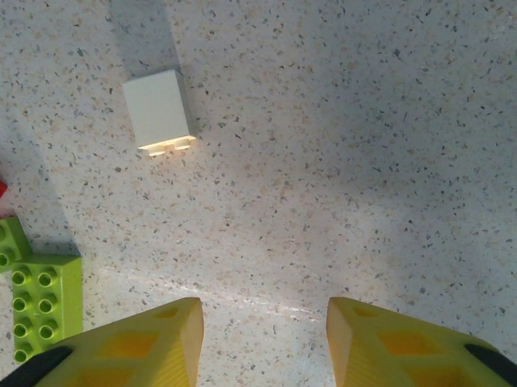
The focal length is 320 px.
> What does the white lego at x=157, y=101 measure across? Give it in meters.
Approximately 0.033 m.
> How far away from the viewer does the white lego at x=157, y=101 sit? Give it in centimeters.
17.6 cm from the camera.
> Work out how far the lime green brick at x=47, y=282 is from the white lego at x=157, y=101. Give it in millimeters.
Somewhere around 125 mm.
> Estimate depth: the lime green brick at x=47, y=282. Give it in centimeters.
Somewhere near 18.5 cm.
